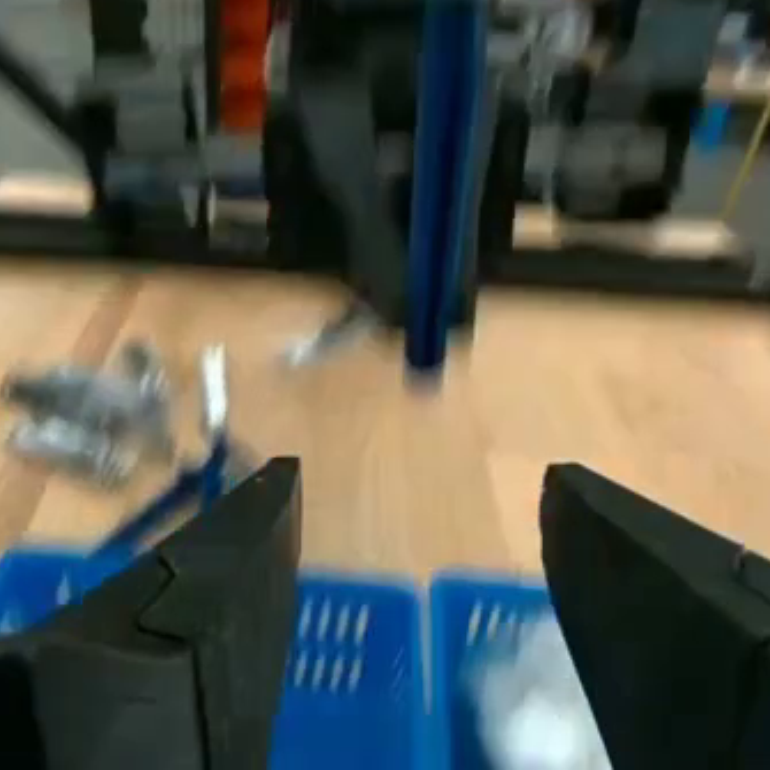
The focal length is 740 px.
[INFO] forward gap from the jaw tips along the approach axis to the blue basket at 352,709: 4.7 in.
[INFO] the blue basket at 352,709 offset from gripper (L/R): 0.3 in to the left.
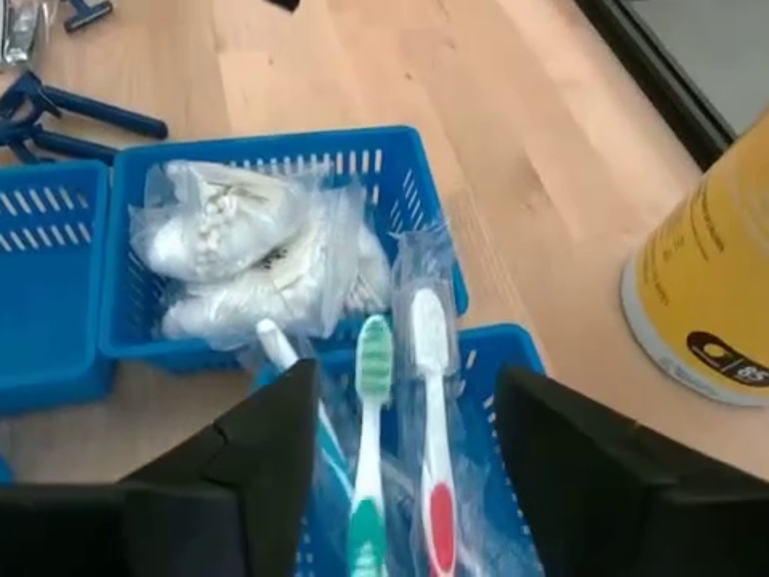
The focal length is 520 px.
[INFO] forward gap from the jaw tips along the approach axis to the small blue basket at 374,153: 7.1 in.
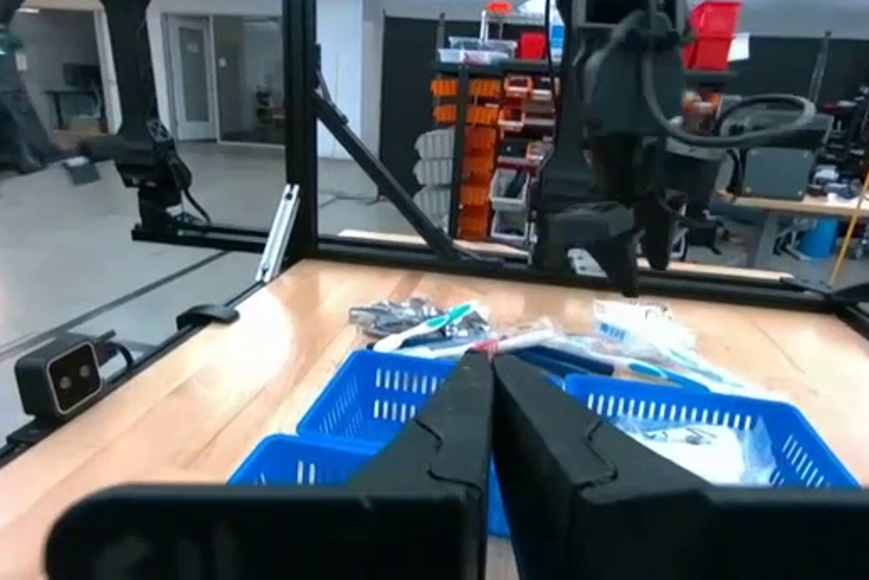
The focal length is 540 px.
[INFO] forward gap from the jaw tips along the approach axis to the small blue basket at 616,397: 8.9 in.
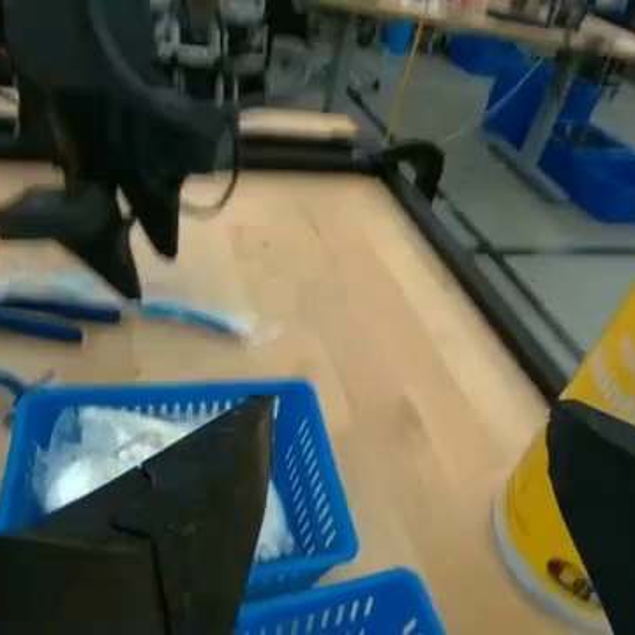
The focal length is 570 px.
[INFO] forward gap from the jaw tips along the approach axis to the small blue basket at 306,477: 6.3 in.
